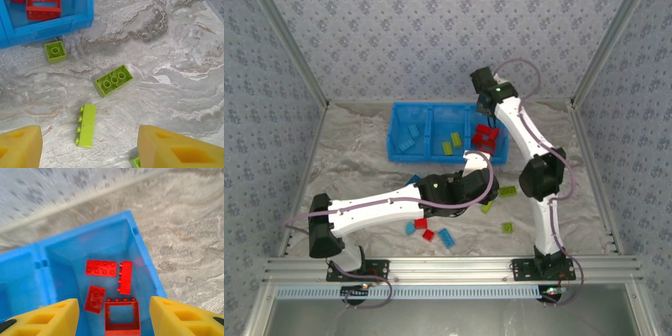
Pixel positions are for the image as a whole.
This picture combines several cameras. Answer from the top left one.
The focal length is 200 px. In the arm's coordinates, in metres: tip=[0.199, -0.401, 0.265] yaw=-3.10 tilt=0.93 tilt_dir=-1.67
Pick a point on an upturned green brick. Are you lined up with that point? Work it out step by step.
Upturned green brick: pixel (113, 80)
Where the gripper would land if lowered vertically: (59, 154)
Error right in the image ≈ 0.087 m
Error up in the image ≈ 0.122 m
Image right, in the arm's axes = (cos(yaw), sin(yaw)) = (cos(-3.10), sin(-3.10)) = (-0.999, -0.042)
Image up, in the arm's axes = (-sin(yaw), cos(yaw)) = (0.042, -0.999)
Move = error right · image right + error up · image up = 0.087 · (-0.999, -0.042) + 0.122 · (0.042, -0.999) = (-0.082, -0.126) m
New position = tip + move = (0.199, -0.401) + (-0.082, -0.126) = (0.117, -0.527) m
Length of the move = √((-0.082)² + (-0.126)²) = 0.150 m
Lined up (within 0.02 m)? 0.150 ≥ 0.02, so no
